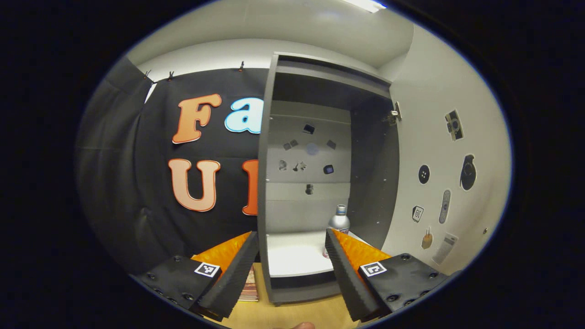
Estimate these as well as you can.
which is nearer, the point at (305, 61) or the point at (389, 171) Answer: the point at (305, 61)
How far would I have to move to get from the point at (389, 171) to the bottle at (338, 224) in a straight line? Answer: around 227 mm
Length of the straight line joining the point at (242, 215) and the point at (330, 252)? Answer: around 619 mm
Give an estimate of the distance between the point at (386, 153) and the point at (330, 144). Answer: around 236 mm
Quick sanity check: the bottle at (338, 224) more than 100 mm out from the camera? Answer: yes
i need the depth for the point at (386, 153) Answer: around 374 mm
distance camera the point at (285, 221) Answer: around 520 mm
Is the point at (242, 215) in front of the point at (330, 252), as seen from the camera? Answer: no
